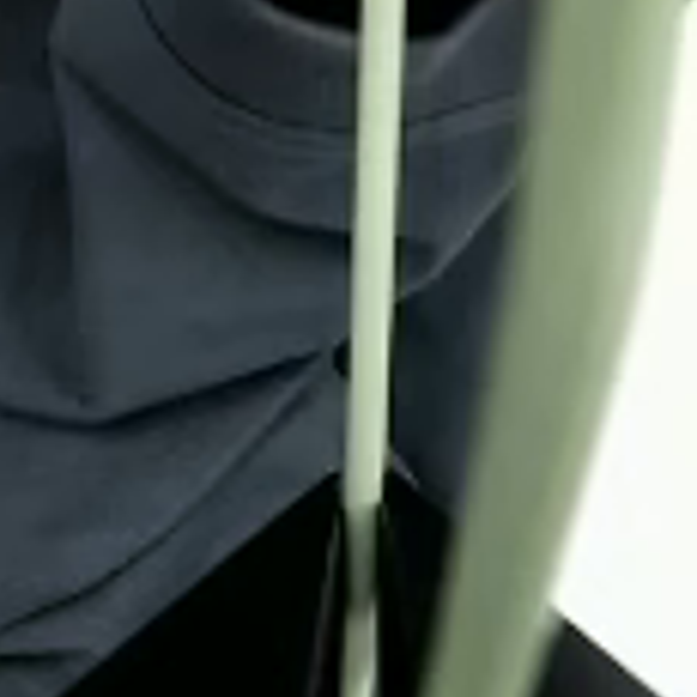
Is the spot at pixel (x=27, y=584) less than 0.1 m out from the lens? No.
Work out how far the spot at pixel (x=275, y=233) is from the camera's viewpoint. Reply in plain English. Around 0.214 m.
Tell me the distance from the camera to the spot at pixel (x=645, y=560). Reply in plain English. 0.292 m or so.
